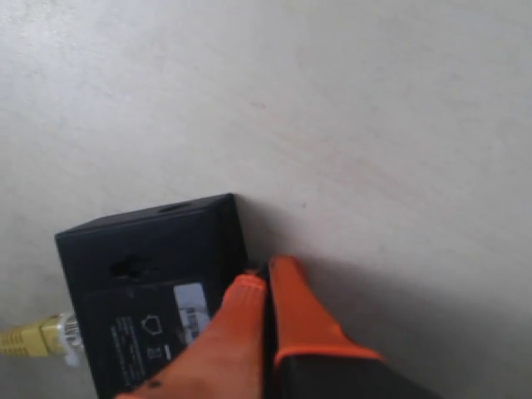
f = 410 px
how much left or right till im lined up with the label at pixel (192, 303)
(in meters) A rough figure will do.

Left by 0.02m

